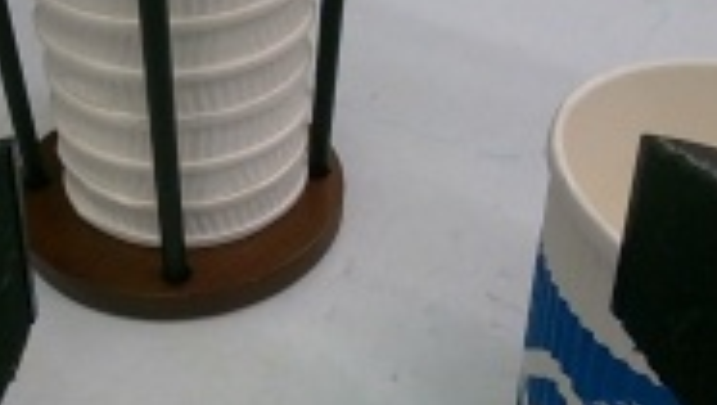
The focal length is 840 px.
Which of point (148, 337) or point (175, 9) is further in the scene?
point (148, 337)

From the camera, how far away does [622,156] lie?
0.182 m

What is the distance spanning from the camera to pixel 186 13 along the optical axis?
0.639 feet

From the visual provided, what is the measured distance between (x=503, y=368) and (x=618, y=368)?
8.4cm

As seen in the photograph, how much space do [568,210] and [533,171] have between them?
157 millimetres

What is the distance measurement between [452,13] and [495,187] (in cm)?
12.7

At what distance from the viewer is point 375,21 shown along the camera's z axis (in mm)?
381

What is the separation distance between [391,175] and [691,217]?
0.195 metres

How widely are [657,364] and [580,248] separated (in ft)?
0.134

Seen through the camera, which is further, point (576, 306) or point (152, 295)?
point (152, 295)

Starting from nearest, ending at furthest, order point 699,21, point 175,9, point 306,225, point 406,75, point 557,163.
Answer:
point 557,163 < point 175,9 < point 306,225 < point 406,75 < point 699,21

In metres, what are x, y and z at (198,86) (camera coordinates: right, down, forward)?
(-0.040, -0.029, 0.208)

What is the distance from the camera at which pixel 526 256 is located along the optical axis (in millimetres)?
266

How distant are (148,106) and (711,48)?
0.274 metres

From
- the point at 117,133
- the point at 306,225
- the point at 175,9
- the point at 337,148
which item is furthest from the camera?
the point at 337,148

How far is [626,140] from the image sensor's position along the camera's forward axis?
18.2 centimetres

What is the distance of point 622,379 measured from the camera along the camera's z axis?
148 millimetres

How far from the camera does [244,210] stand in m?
0.239

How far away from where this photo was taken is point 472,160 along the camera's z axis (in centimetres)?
30.2

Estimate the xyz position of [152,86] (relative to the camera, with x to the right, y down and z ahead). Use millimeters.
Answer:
(-47, -26, 188)

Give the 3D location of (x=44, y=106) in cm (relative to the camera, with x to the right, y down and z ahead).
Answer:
(-12.1, -3.7, 31.2)

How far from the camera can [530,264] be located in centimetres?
26.3

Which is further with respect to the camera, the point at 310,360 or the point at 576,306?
the point at 310,360
